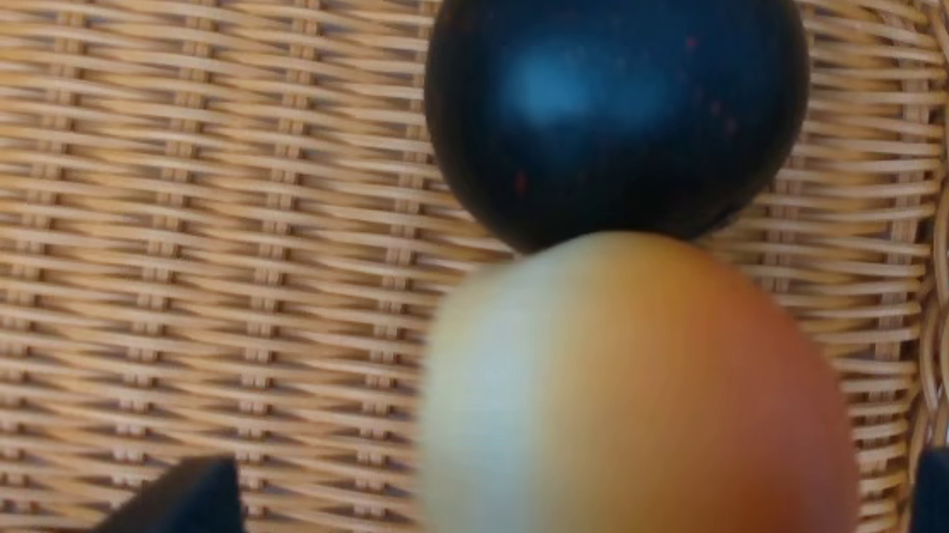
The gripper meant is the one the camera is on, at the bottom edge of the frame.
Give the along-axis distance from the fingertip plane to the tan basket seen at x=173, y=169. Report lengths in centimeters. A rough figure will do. About 10 cm along the axis.
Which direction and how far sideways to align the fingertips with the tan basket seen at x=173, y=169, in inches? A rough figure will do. 3 in left to line up with the tan basket seen at x=173, y=169.
